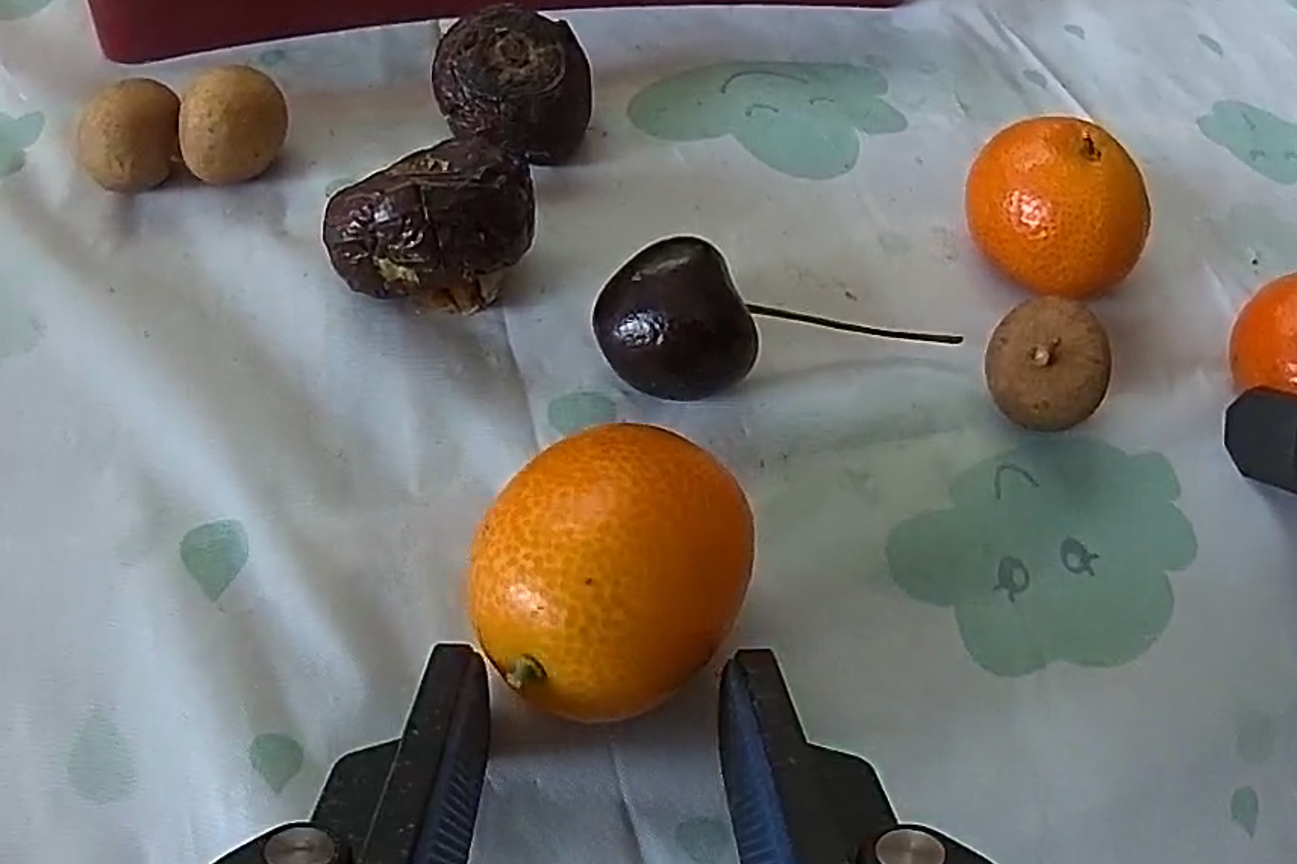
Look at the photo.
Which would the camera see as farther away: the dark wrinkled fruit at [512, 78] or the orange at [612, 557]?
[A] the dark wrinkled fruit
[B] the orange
A
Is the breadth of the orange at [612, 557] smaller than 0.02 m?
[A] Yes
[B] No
B
